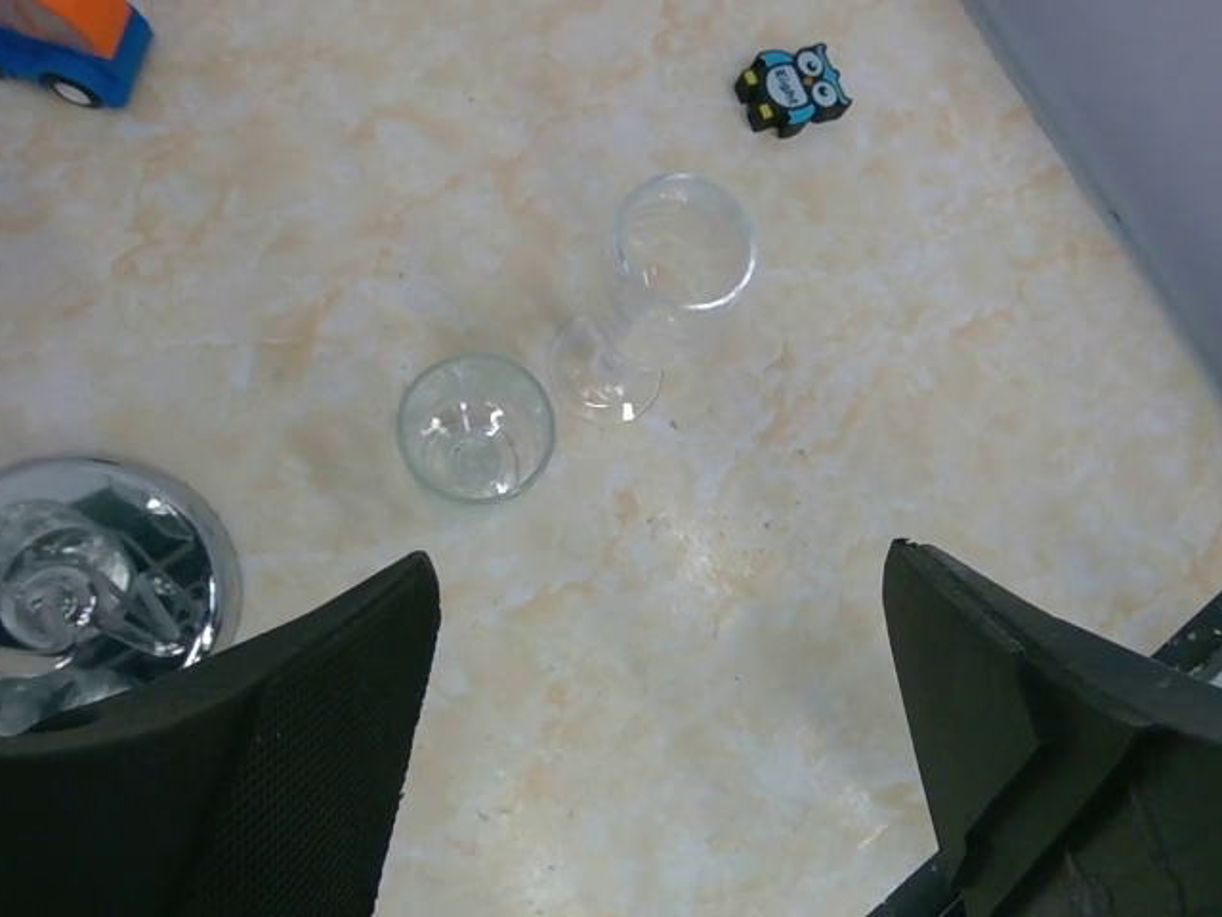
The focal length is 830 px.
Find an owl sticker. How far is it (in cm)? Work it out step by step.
Pixel: (791, 90)
Endpoints: (773, 50), (805, 125)
Size in pixels = √((805 − 773)² + (125 − 50)²) = 82 px
True size ≈ 5.6 cm
Depth = focal length × true size ÷ size in pixels = 830 × 5.6 ÷ 82 = 56.7 cm
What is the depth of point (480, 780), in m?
0.44
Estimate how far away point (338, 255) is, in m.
0.47
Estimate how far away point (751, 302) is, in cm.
52.9
